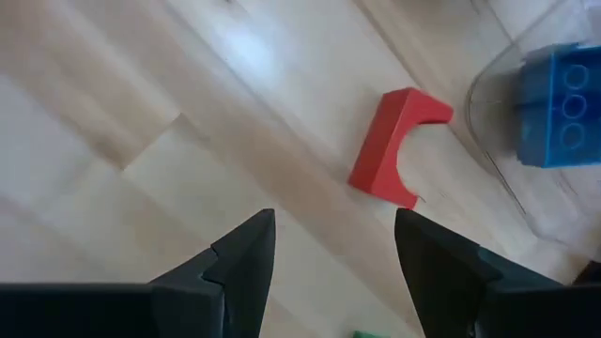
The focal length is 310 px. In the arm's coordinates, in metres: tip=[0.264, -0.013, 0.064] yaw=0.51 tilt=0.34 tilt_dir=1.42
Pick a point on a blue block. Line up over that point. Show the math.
Blue block: pixel (559, 118)
Spot straight below the gripper: (295, 187)
Error right in the image: about 0.157 m
Error up in the image: about 0.043 m
Image right, in the arm's axes = (cos(yaw), sin(yaw)) = (cos(0.51), sin(0.51)) = (0.873, 0.488)
Image up, in the arm's axes = (-sin(yaw), cos(yaw)) = (-0.488, 0.873)
Move = error right * image right + error up * image up = 0.157 * (0.873, 0.488) + 0.043 * (-0.488, 0.873) = (0.116, 0.114) m
New position = tip + move = (0.264, -0.013) + (0.116, 0.114) = (0.380, 0.101) m
Length of the move = sqrt(0.116^2 + 0.114^2) = 0.163 m
Lined up already (within 0.02 m)? 0.163 >= 0.02, so no
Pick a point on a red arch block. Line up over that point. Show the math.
Red arch block: pixel (394, 145)
Spot straight below the gripper: (295, 187)
Error right in the image: about 0.050 m
Error up in the image: about 0.026 m
Image right, in the arm's axes = (cos(yaw), sin(yaw)) = (cos(0.51), sin(0.51)) = (0.873, 0.488)
Image up, in the arm's axes = (-sin(yaw), cos(yaw)) = (-0.488, 0.873)
Move = error right * image right + error up * image up = 0.050 * (0.873, 0.488) + 0.026 * (-0.488, 0.873) = (0.031, 0.047) m
New position = tip + move = (0.264, -0.013) + (0.031, 0.047) = (0.295, 0.034) m
Length of the move = sqrt(0.031^2 + 0.047^2) = 0.056 m
Lined up already (within 0.02 m)? 0.056 >= 0.02, so no
